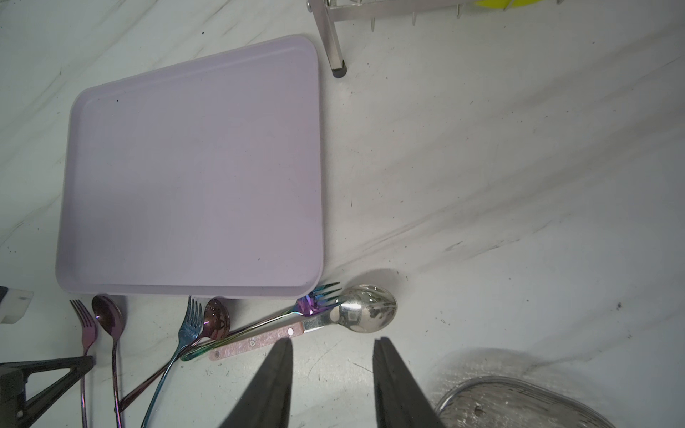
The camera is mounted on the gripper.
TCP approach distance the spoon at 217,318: 11.8 centimetres.
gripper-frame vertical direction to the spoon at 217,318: Down.
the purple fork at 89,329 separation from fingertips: 38.6 centimetres.
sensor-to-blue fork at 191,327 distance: 26.7 centimetres.
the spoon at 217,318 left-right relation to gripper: Left.
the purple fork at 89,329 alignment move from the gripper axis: Left by 31.4 centimetres, down by 17.0 centimetres.
